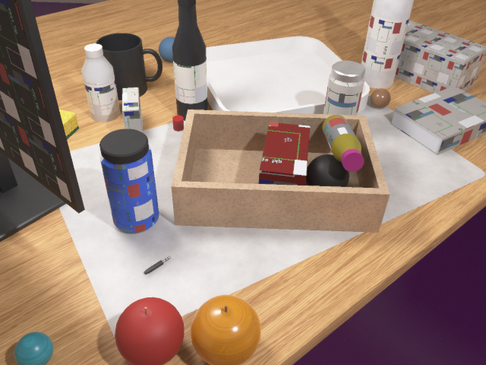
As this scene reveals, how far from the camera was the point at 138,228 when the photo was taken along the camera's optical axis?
68.4 cm

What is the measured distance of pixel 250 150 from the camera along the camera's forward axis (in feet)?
2.787

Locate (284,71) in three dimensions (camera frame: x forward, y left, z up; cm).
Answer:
(107.9, -9.3, 24.8)

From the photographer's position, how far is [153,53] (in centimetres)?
95.3

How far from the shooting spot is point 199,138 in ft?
2.741

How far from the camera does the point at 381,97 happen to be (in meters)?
0.947

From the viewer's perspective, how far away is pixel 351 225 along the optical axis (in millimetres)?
700

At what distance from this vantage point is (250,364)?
21.45 inches

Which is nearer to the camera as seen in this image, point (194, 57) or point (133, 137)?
point (133, 137)

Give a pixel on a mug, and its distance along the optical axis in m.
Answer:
[128, 61], 0.926 m

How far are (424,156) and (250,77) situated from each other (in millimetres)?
407

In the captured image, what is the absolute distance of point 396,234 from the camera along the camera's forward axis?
706 millimetres

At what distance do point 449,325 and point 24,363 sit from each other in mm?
1532

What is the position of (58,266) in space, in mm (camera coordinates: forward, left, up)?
(646, 247, -113)

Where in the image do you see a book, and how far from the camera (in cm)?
(442, 119), 88.1 cm

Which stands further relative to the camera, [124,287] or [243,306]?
[124,287]

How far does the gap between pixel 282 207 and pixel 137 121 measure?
31.8 centimetres

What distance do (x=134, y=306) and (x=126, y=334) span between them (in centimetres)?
3.3

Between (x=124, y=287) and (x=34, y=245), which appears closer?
(x=124, y=287)
